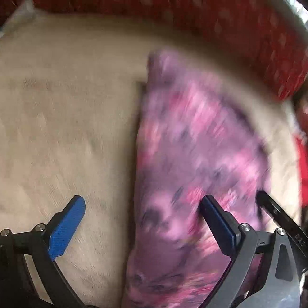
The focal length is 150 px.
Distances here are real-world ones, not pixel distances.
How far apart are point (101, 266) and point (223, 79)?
0.373 meters

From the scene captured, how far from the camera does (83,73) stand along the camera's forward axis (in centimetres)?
16.2

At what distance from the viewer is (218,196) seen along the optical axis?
0.128 metres

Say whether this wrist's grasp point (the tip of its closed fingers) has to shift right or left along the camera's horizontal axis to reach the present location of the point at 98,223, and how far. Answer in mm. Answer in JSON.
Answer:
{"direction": "left", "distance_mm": 41}

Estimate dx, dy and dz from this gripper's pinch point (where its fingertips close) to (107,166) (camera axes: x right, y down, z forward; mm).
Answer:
(-36, -24, 7)

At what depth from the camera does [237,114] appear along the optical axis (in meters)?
0.160

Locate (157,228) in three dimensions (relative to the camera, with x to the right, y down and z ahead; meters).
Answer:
(0.003, 0.055, 0.099)

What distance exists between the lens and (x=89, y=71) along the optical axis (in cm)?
16.6

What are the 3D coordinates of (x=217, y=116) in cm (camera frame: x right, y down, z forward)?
(7.0, -4.1, 14.7)

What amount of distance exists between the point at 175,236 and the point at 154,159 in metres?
0.063

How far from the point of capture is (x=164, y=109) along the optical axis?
13.3 centimetres

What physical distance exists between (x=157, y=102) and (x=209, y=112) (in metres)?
0.055

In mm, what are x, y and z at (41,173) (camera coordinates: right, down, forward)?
(-108, 18, 110)

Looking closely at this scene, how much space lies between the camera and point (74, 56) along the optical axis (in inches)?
6.60

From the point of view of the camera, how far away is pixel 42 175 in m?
0.110

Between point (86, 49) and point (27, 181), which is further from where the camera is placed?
point (86, 49)

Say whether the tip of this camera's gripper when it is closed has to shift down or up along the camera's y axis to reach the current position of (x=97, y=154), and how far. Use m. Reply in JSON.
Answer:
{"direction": "up", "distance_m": 0.036}

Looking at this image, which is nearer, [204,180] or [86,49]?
[204,180]

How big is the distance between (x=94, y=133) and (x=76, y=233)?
0.100 m

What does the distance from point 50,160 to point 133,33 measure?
0.951 feet

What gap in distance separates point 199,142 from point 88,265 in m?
0.159

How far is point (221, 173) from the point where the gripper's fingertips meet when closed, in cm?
8.0

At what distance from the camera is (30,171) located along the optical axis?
0.105m

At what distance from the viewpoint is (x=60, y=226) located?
66mm

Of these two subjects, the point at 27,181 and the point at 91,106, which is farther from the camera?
the point at 91,106
